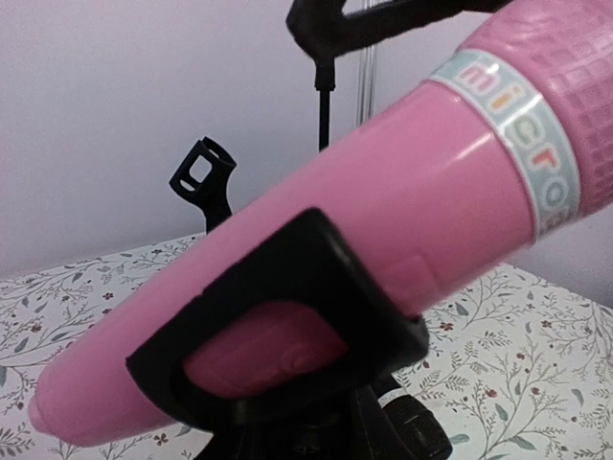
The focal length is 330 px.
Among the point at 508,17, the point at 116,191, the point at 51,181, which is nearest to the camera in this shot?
the point at 508,17

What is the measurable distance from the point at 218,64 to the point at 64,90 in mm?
286

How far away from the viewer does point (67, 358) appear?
62 mm

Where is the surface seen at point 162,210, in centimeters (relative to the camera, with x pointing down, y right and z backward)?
(-2.9, -26.4, -57.3)

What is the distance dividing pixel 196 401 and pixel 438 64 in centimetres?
74.6

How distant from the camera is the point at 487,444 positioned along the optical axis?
0.690ft

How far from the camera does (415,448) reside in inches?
7.36

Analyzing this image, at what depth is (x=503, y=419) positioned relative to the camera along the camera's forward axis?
23.2 centimetres

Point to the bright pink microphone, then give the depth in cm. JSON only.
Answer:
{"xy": [383, 220], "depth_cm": 3.9}

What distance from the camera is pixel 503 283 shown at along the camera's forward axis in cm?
46.6

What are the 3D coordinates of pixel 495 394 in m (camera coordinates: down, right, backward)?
(0.172, 0.196, -0.263)

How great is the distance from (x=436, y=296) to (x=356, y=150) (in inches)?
0.91

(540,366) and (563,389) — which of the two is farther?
(540,366)

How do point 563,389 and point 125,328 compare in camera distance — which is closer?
point 125,328

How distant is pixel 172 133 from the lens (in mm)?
544

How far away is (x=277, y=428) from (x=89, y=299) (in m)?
0.437

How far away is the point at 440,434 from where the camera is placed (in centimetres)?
19.5

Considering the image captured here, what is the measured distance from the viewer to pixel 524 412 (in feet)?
0.768
